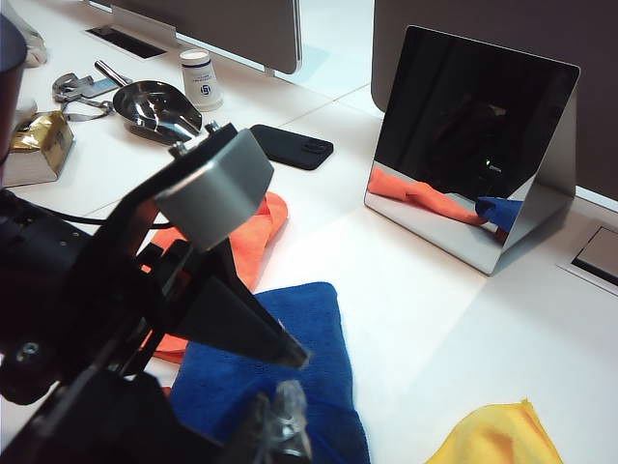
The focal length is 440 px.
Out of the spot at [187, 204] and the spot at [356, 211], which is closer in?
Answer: spot at [187, 204]
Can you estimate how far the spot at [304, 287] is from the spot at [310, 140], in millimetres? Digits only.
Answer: 376
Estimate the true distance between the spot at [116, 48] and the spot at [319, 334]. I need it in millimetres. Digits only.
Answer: 1089
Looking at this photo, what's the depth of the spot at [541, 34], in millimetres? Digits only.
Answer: 534
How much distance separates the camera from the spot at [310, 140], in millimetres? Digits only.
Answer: 735
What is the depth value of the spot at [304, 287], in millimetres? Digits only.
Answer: 420
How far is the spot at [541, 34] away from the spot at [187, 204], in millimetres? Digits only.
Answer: 555
